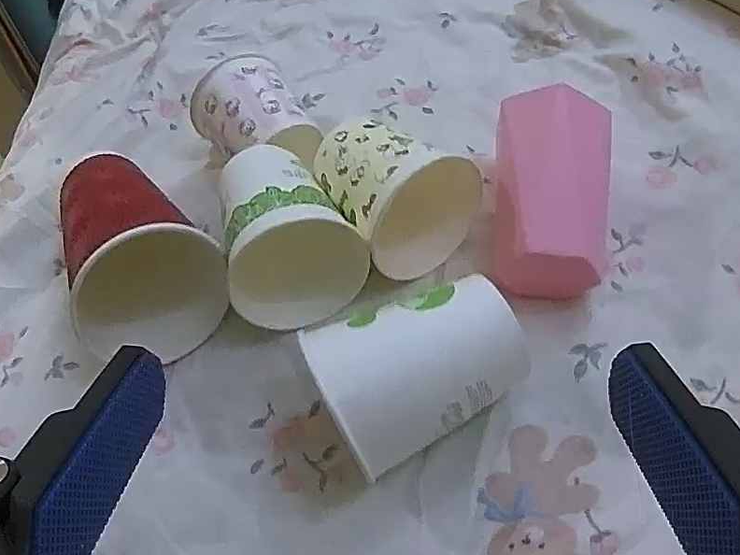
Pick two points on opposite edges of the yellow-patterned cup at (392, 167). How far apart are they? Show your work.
Physical span: about 8.6 cm
Opposite edges: (360, 120), (452, 254)
Span in pixels = sqrt((452 - 360)^2 + (254 - 120)^2) = 163 px
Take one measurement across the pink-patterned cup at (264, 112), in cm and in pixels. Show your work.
Physical span: about 5.5 cm
Opposite edges: (217, 145), (292, 94)
Span in pixels = sqrt((292 - 217)^2 + (145 - 94)^2) = 91 px
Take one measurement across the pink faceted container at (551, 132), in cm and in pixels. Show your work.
Physical span: about 5.6 cm
Opposite edges: (496, 189), (609, 193)
Span in pixels = sqrt((609 - 496)^2 + (193 - 189)^2) = 113 px
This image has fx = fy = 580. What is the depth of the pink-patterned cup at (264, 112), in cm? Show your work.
Depth = focal length * physical span / span in pixels = 580 * 5.5 / 91 = 35.1 cm
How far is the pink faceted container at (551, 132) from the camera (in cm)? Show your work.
Depth = focal length * physical span / span in pixels = 580 * 5.6 / 113 = 28.7 cm
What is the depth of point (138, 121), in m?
0.406
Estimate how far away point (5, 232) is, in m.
0.339
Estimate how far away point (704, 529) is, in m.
0.068
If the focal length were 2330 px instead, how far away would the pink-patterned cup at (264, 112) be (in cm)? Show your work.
Depth = focal length * physical span / span in pixels = 2330 * 5.5 / 91 = 140.8 cm
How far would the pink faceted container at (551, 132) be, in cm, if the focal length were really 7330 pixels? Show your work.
Depth = focal length * physical span / span in pixels = 7330 * 5.6 / 113 = 363.3 cm
